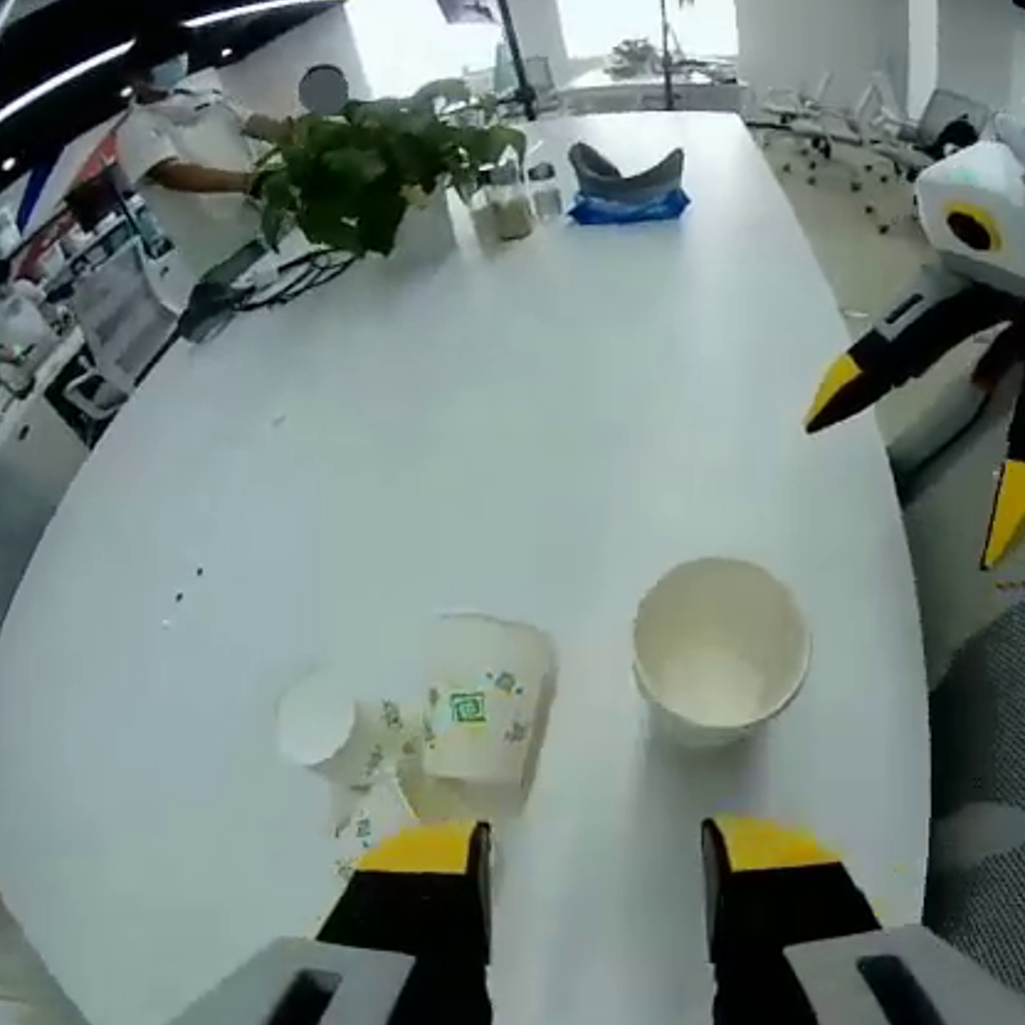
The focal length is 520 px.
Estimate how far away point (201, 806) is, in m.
0.285
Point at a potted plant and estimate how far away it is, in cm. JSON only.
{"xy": [344, 179], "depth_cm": 45.8}
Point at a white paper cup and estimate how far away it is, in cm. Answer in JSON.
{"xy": [717, 628], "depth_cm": 23.0}
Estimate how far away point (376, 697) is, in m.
0.317
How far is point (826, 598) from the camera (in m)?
0.316
